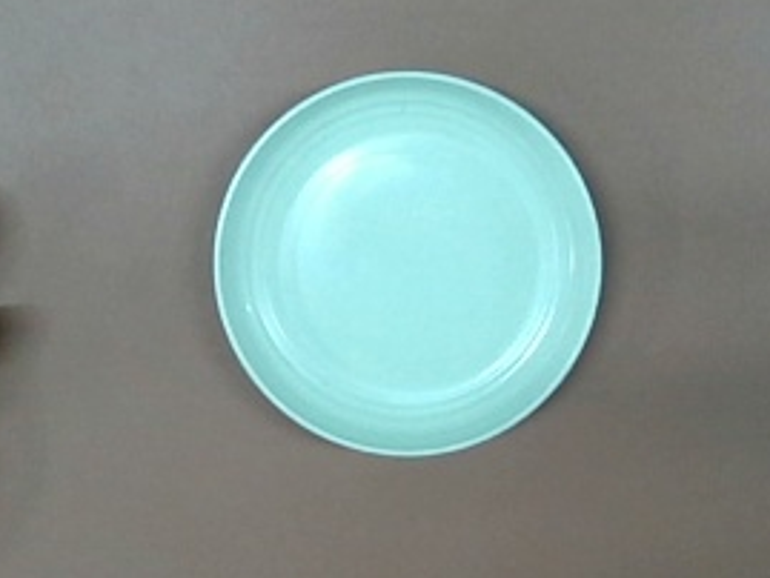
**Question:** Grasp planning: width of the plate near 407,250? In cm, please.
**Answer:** 19.7 centimeters.

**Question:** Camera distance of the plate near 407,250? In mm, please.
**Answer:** 587 millimeters.

